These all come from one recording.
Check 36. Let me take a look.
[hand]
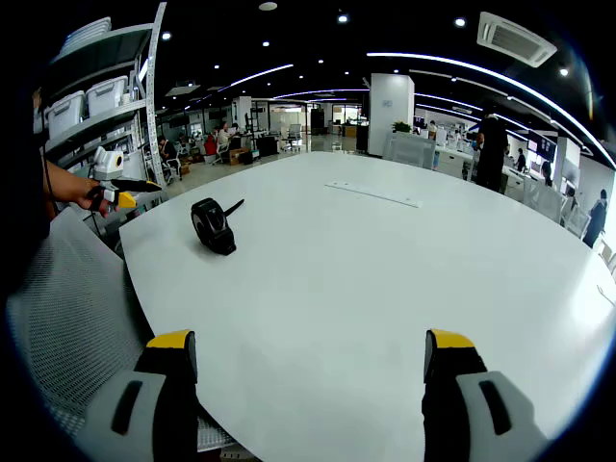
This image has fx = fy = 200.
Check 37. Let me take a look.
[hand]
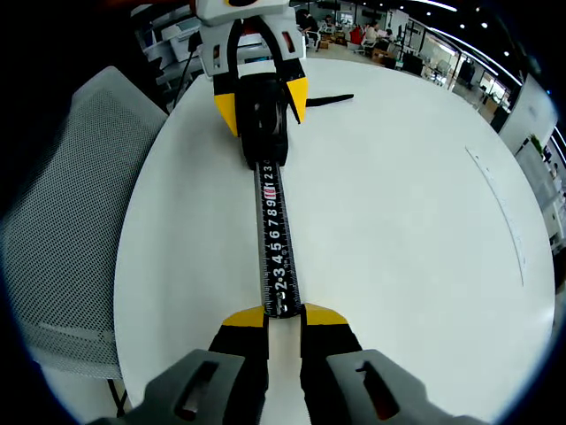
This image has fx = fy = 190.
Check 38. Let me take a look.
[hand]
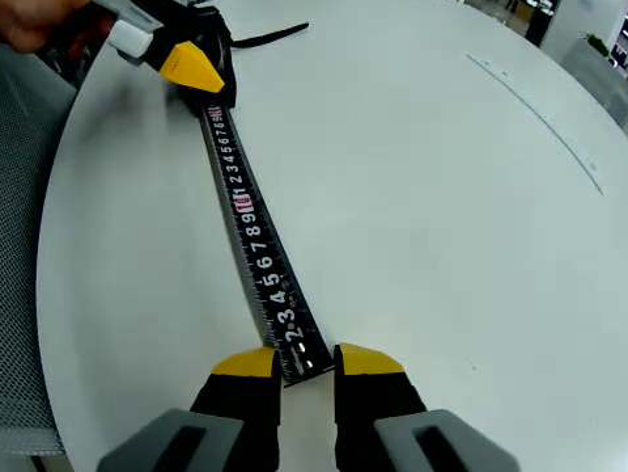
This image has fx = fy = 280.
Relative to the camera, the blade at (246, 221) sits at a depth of 15cm.
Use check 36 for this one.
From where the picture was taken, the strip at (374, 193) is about 56cm away.
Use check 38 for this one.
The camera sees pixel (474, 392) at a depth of 12cm.
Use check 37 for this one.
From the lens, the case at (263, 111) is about 14cm away.
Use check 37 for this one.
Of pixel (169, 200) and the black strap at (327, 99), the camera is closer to pixel (169, 200).
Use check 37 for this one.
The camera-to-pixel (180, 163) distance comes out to 20cm.
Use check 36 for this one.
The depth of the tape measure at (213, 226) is 31cm.
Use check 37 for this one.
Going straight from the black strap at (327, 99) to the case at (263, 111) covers 17cm.
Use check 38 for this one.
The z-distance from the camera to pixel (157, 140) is 19cm.
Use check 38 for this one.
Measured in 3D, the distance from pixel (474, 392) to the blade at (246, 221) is 16cm.
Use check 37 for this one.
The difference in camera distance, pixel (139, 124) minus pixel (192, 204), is 6cm.
